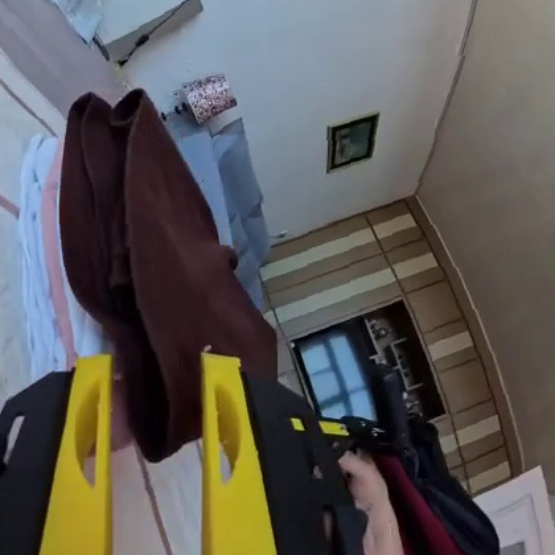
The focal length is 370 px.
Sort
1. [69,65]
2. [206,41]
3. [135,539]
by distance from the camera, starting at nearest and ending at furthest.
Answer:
[135,539]
[69,65]
[206,41]

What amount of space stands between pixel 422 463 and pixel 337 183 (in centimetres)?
348.0

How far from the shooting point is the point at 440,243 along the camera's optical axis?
444.4 centimetres

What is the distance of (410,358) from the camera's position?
413.9cm

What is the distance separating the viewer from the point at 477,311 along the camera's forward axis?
401.5cm

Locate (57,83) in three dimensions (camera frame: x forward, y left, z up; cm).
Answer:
(57.8, 36.8, 38.9)

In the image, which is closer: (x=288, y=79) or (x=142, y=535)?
(x=142, y=535)

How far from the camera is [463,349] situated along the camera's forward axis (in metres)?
4.03

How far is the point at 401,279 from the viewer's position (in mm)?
4343

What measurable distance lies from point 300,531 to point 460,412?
4.45m

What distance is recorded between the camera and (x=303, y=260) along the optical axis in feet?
14.60

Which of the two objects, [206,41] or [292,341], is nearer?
[206,41]

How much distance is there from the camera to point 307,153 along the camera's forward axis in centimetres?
329.2

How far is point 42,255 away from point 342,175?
3.75 metres

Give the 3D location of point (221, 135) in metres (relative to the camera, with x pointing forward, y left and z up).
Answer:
(2.424, 0.319, 0.946)

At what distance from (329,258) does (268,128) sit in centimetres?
195.1

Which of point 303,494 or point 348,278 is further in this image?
point 348,278

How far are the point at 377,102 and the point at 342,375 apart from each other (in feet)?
8.92

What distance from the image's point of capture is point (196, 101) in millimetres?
2096

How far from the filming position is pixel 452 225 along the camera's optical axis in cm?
413.4

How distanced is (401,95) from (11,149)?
3361 millimetres

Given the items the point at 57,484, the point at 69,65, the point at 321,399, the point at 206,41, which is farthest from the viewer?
the point at 321,399

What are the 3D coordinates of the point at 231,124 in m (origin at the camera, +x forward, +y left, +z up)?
(2.461, 0.248, 1.030)
